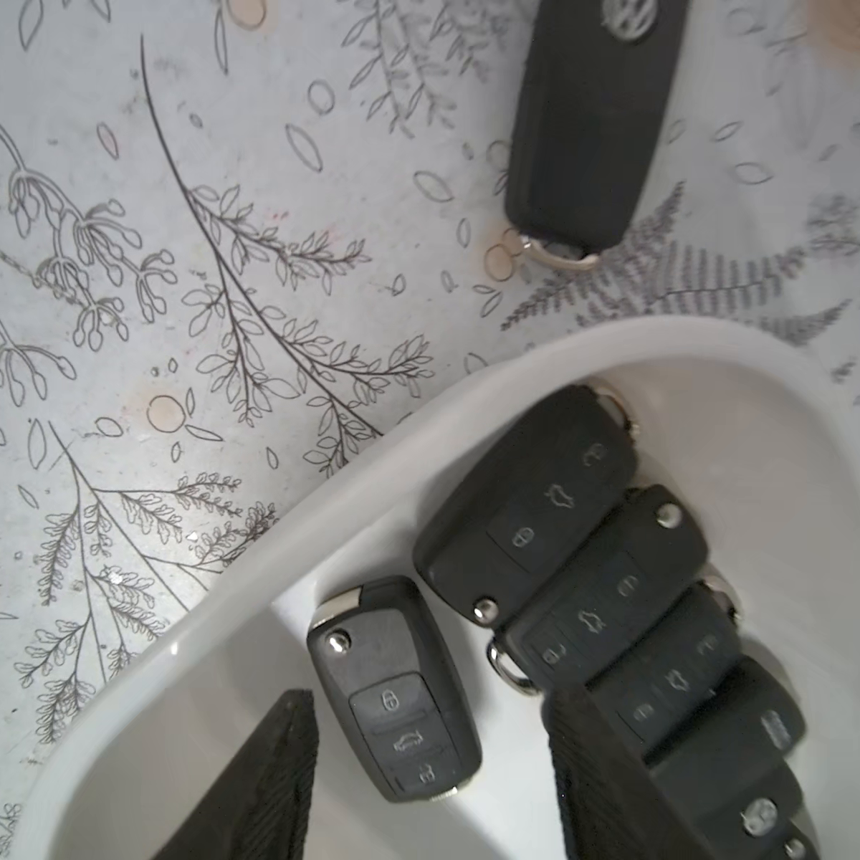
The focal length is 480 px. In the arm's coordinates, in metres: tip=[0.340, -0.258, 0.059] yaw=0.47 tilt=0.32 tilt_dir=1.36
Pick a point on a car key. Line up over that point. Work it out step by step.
Car key: pixel (394, 689)
Spot straight below the gripper: (400, 609)
Offset right in the image ~ -0.003 m
Offset up in the image ~ -0.021 m
Image right, in the arm's axes = (cos(yaw), sin(yaw)) = (cos(0.47), sin(0.47)) = (0.892, 0.453)
Image up, in the arm's axes = (-sin(yaw), cos(yaw)) = (-0.453, 0.892)
Move = offset right * image right + offset up * image up = -0.003 * (0.892, 0.453) + (-0.021) * (-0.453, 0.892) = (0.007, -0.020) m
Goal = tip + move = (0.340, -0.258) + (0.007, -0.020) = (0.347, -0.278) m
Distance to move = sqrt(0.007**2 + (-0.020)**2) = 0.021 m
Lined up before the move (within 0.02 m)? 0.021 >= 0.02, so no
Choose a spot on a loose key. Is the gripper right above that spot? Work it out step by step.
Loose key: pixel (593, 119)
Spot straight below the gripper: (400, 609)
Offset right in the image ~ 0.045 m
Offset up in the image ~ 0.111 m
Image right, in the arm's axes = (cos(yaw), sin(yaw)) = (cos(0.47), sin(0.47)) = (0.892, 0.453)
Image up, in the arm's axes = (-sin(yaw), cos(yaw)) = (-0.453, 0.892)
Move = offset right * image right + offset up * image up = 0.045 * (0.892, 0.453) + 0.111 * (-0.453, 0.892) = (-0.010, 0.119) m
Goal = tip + move = (0.340, -0.258) + (-0.010, 0.119) = (0.330, -0.139) m
Distance to move = sqrt((-0.010)**2 + 0.119**2) = 0.119 m
Lined up (within 0.02 m)? 0.119 >= 0.02, so no
